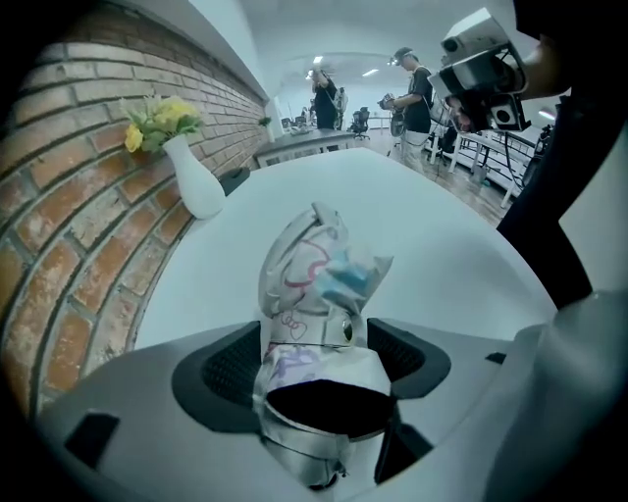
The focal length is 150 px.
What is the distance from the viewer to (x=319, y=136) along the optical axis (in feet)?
3.305

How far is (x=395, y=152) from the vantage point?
2.674 metres

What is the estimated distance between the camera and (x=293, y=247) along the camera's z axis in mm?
79

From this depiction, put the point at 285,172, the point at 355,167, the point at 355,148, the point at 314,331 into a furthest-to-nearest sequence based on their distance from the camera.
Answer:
the point at 355,148 → the point at 285,172 → the point at 355,167 → the point at 314,331

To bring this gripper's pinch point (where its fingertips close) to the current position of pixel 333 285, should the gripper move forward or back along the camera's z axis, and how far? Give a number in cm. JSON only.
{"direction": "back", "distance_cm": 3.8}

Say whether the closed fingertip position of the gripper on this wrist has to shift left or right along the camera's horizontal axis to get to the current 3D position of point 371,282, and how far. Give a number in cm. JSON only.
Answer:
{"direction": "right", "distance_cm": 2.3}

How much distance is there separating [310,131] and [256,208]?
1696mm

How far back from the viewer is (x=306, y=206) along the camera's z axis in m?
0.261

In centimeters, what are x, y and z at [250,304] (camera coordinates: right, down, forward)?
(-6.9, 5.8, 14.8)

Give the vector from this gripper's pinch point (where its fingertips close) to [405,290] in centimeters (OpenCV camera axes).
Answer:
(8.0, -1.4, 1.8)

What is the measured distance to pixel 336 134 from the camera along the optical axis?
0.973 metres

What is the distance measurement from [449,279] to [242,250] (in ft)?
0.876

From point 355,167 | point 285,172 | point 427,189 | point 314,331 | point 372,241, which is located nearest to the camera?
point 314,331

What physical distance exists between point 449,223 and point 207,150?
71.9 cm

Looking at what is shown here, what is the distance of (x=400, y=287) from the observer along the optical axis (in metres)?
0.132

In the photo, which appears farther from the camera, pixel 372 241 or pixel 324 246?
pixel 372 241

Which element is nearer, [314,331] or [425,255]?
[314,331]

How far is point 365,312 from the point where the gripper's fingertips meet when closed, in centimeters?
4.0

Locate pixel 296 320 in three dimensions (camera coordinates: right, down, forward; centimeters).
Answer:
(-0.9, 3.5, 6.9)

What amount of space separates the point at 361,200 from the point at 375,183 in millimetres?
79

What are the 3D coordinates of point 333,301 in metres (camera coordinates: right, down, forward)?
(0.009, 0.025, 0.071)

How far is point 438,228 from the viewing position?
0.172 meters

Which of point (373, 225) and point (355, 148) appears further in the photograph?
point (355, 148)

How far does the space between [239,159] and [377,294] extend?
92.4cm

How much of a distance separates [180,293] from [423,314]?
30.6 cm

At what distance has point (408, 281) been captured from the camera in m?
0.134

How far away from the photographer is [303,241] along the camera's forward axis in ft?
0.264
